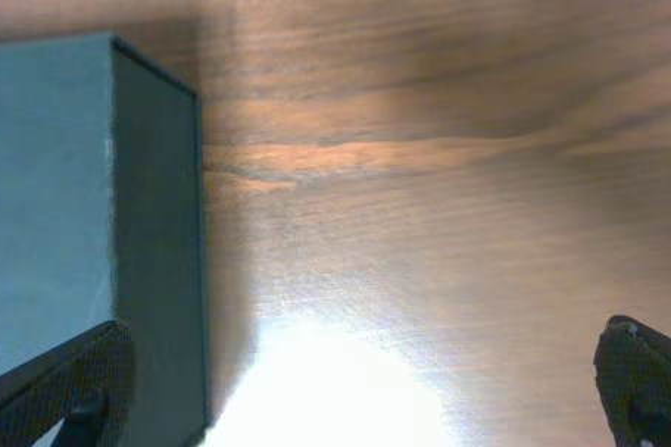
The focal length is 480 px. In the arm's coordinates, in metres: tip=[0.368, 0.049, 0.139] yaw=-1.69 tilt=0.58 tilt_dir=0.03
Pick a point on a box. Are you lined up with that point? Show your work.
Box: pixel (50, 190)
Where the gripper would land: (392, 289)
Offset right in the image ≈ -0.125 m
Offset up in the image ≈ 0.042 m
Image right, in the arm's axes = (cos(yaw), sin(yaw)) = (cos(-1.69), sin(-1.69)) = (-0.119, -0.993)
Image up, in the arm's axes = (-sin(yaw), cos(yaw)) = (0.993, -0.119)
Move = offset right × image right + offset up × image up = -0.125 × (-0.119, -0.993) + 0.042 × (0.993, -0.119) = (0.057, 0.119) m
Goal = tip + move = (0.368, 0.049) + (0.057, 0.119) = (0.425, 0.168) m
Distance to move = √(0.057² + 0.119²) = 0.132 m
Lined up (within 0.02 m)? 0.132 ≥ 0.02, so no
